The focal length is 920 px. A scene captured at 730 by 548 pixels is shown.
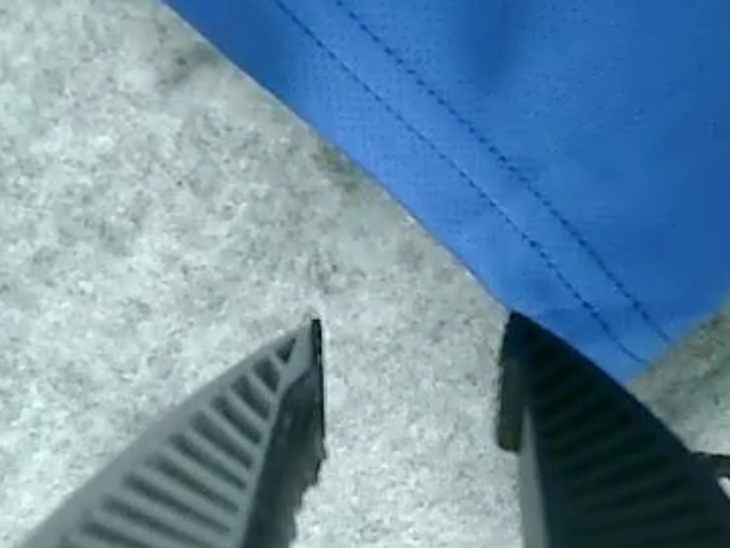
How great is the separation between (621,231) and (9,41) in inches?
4.35

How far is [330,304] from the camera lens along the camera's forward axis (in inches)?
6.95

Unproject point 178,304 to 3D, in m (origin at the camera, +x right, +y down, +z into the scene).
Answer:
(-0.035, 0.006, 0.173)

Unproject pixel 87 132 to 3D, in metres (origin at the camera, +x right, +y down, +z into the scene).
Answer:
(-0.044, -0.022, 0.145)

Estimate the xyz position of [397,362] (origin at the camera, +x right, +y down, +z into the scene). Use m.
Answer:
(0.007, 0.018, 0.187)

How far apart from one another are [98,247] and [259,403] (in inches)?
2.42

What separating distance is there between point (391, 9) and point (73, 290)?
0.08 metres

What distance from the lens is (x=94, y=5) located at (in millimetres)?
130

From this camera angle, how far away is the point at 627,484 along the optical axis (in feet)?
0.33

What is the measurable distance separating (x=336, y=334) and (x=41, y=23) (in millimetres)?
81

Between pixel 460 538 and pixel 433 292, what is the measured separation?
0.250ft

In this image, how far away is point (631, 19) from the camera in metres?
0.14

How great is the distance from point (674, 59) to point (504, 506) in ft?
0.37

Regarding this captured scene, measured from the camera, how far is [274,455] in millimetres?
107

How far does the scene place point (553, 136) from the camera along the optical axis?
0.516ft

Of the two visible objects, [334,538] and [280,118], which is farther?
[334,538]

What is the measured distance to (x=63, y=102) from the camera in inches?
5.52

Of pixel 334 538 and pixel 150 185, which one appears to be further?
pixel 334 538

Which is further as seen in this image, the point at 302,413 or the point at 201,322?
the point at 201,322

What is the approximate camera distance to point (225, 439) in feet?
0.35

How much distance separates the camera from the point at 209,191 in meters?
0.16
